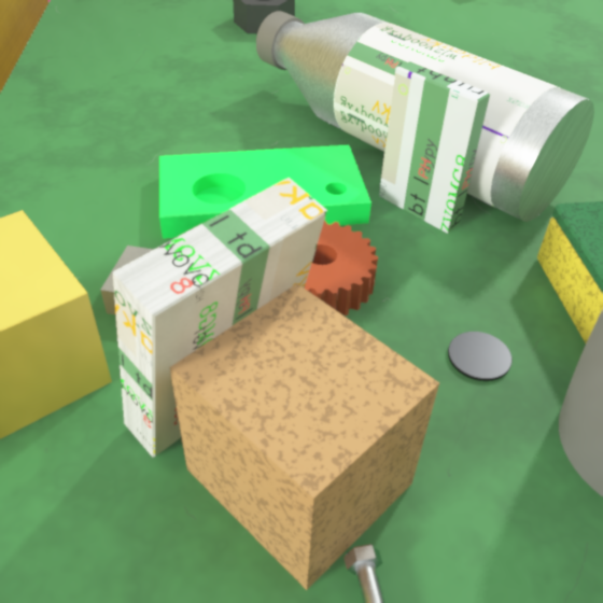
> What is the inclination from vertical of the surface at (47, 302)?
89°
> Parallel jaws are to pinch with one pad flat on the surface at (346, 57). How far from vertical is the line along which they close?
49°
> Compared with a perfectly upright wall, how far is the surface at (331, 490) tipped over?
1°
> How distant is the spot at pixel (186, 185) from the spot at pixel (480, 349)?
15.4 cm
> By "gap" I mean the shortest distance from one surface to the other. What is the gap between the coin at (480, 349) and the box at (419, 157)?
6.4 cm
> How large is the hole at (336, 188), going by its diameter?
1.0 cm
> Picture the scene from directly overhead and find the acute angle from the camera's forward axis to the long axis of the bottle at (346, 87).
47°
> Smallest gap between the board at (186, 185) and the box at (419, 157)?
1.0 cm
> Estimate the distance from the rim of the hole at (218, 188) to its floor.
0.8 cm
